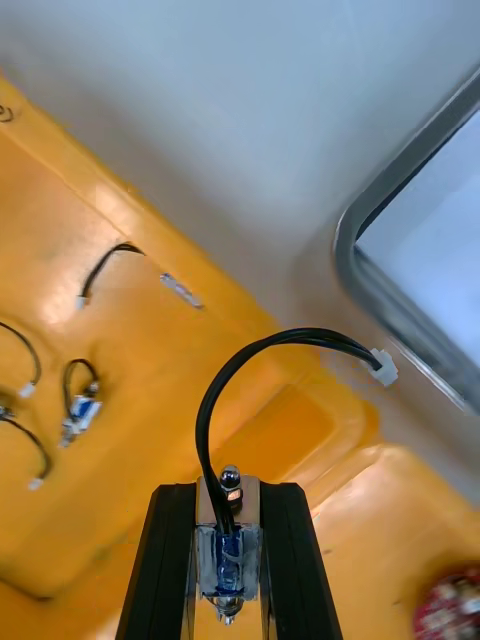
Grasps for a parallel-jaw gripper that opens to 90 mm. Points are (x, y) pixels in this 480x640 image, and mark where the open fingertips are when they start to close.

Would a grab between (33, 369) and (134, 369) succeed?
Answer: No

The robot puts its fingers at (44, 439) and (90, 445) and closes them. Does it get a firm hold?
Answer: No

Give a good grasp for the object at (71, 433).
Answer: [[58, 402], [106, 425]]

